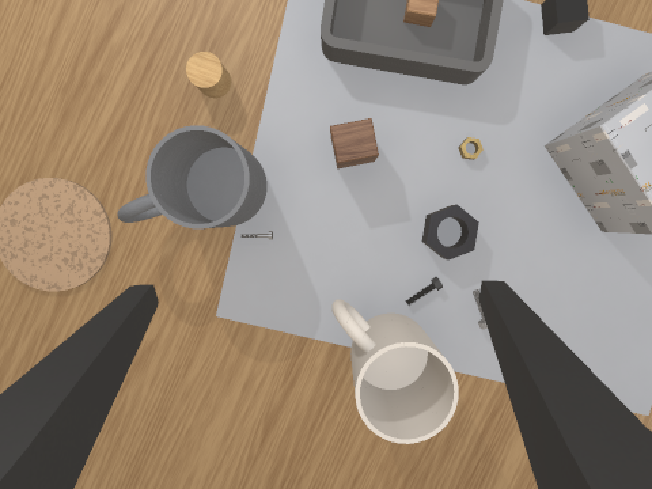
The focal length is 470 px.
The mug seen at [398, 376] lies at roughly 38.9 cm from the camera.
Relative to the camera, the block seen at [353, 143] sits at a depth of 34.1 cm.
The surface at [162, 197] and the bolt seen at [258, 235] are 8.6 cm apart.
